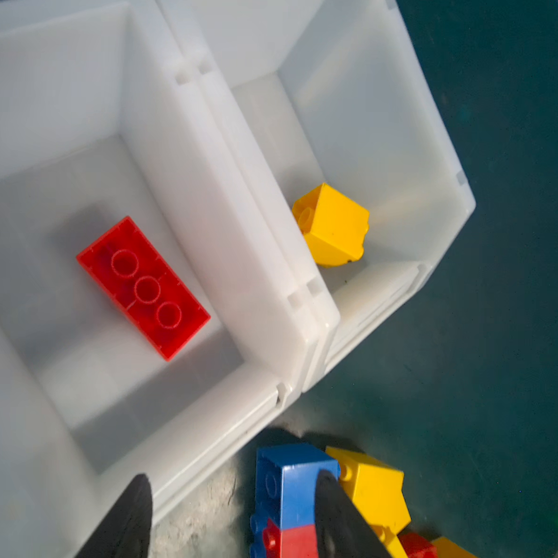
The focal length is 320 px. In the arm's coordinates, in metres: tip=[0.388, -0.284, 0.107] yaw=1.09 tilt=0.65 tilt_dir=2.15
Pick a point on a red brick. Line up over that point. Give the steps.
Red brick: at (143, 287)
Spot straight below the gripper: (171, 401)
Gap right in the picture ≈ -0.019 m
Gap up in the picture ≈ 0.058 m
Picture right, in the arm's axes = (cos(yaw), sin(yaw)) = (cos(1.09), sin(1.09)) = (0.462, 0.887)
Picture up, in the arm's axes = (-sin(yaw), cos(yaw)) = (-0.887, 0.462)
Move = gap right × picture right + gap up × picture up = -0.019 × (0.462, 0.887) + 0.058 × (-0.887, 0.462) = (-0.060, 0.010) m
Goal = tip + move = (0.388, -0.284) + (-0.060, 0.010) = (0.328, -0.274) m
Distance to move = √((-0.060)² + 0.010²) = 0.061 m
Already lined up (within 0.02 m)? 0.061 ≥ 0.02, so no
